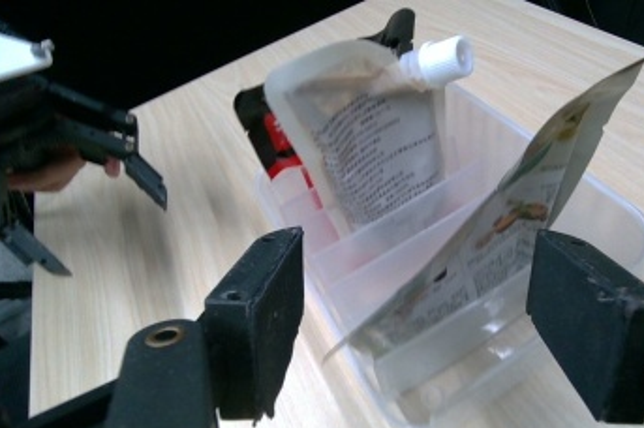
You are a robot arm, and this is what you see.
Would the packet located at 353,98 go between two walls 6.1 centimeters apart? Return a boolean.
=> false
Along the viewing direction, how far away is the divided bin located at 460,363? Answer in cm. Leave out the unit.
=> 24.4
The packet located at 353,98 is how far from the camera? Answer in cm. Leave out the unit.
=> 19.8
